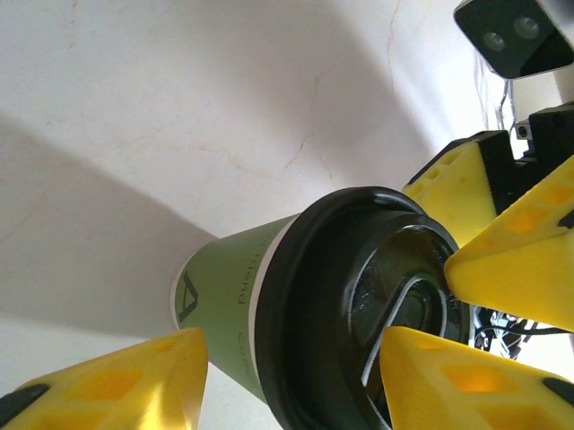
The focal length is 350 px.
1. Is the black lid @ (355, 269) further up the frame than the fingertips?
yes
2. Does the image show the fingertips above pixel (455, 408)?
yes
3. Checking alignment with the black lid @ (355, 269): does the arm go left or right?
right
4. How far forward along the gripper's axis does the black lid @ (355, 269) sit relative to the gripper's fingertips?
about 0.6 cm
